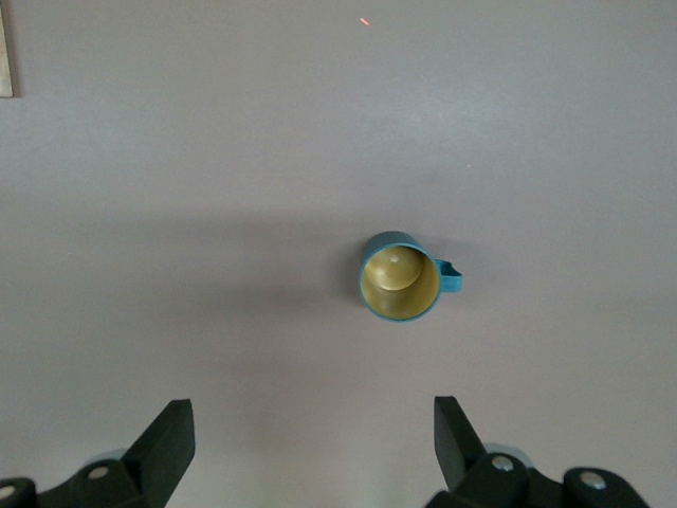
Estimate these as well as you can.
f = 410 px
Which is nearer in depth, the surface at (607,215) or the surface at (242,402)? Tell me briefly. The surface at (607,215) is nearer the lens.
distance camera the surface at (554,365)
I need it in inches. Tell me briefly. It's about 20.0in away.
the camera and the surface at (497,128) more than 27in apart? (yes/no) no
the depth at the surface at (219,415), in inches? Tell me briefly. 21.9in, roughly.
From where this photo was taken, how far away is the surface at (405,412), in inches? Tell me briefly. It's about 21.1in away.
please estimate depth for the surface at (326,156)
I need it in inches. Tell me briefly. About 18.6in.
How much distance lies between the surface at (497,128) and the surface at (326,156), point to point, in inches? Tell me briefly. Estimated: 7.6in.
